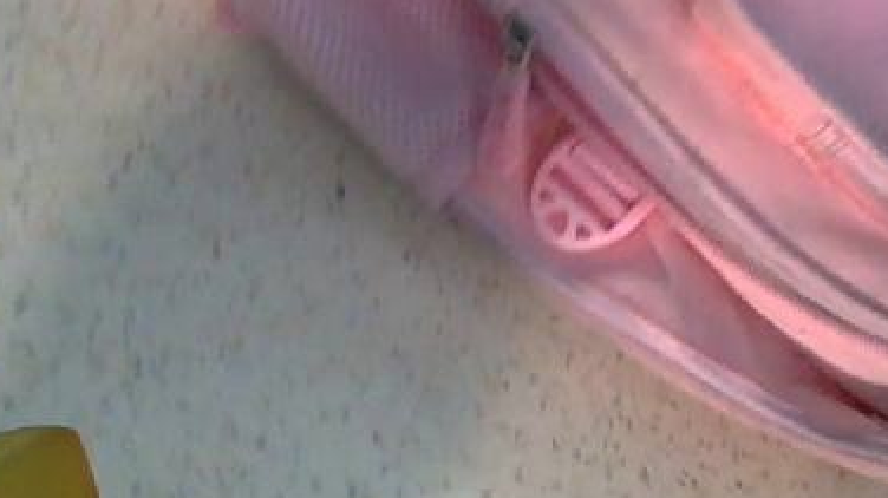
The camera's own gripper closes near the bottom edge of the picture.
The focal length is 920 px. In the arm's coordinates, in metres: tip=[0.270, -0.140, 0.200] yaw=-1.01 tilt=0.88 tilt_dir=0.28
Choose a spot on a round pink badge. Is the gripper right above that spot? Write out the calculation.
Round pink badge: pixel (593, 199)
Going straight down, the gripper lands at: (338, 486)
Gap right in the image ≈ 0.062 m
Gap up in the image ≈ 0.079 m
Image right, in the arm's axes = (cos(yaw), sin(yaw)) = (cos(-1.01), sin(-1.01)) = (0.532, -0.847)
Image up, in the arm's axes = (-sin(yaw), cos(yaw)) = (0.847, 0.532)
Move = gap right × image right + gap up × image up = 0.062 × (0.532, -0.847) + 0.079 × (0.847, 0.532) = (0.100, -0.010) m
New position = tip + move = (0.270, -0.140) + (0.100, -0.010) = (0.370, -0.150) m
Distance to move = √(0.100² + (-0.010)²) = 0.100 m
Lined up (within 0.02 m)? 0.100 ≥ 0.02, so no
